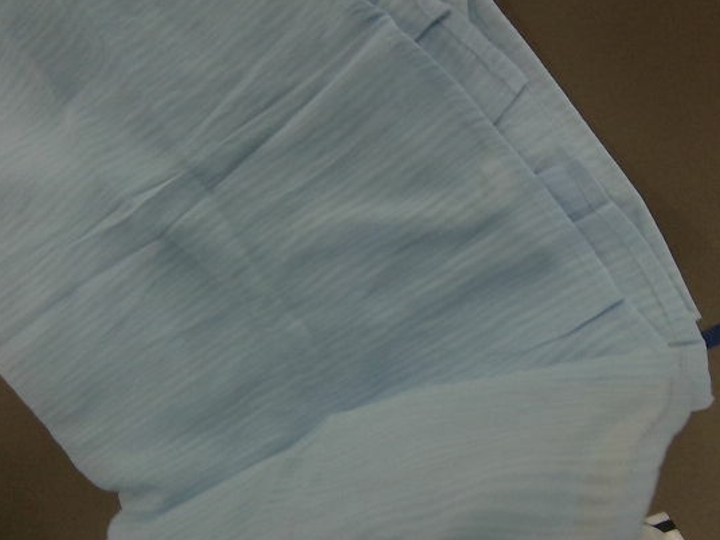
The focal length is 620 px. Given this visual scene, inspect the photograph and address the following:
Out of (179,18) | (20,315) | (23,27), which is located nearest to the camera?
(179,18)

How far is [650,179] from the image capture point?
29.6 cm

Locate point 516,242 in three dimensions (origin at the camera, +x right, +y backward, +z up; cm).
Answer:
(7.9, -31.5, 1.4)

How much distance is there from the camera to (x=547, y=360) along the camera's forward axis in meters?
0.321

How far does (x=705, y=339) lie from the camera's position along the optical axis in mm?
308

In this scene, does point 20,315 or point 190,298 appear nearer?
point 190,298

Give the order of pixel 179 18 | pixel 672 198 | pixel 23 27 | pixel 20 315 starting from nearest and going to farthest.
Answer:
pixel 672 198
pixel 179 18
pixel 23 27
pixel 20 315

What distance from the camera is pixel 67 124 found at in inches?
13.93

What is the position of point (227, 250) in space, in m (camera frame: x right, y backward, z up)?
(-0.074, -0.349, 0.011)

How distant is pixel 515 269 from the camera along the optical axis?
0.319 meters

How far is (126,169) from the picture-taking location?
353 millimetres

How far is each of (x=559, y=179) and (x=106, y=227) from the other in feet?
0.835

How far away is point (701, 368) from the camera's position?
0.310 metres

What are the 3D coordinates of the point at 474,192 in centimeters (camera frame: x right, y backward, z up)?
(5.8, -31.3, 3.9)

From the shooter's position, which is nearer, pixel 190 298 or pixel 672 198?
pixel 672 198

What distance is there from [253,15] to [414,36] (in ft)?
0.273

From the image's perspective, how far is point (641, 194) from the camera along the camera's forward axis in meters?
0.299

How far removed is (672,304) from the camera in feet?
1.008

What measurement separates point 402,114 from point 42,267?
23.8cm

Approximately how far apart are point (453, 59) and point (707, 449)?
0.784 ft

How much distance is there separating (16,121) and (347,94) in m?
0.199

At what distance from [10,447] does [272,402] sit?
0.655 ft

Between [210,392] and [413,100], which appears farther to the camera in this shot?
[210,392]
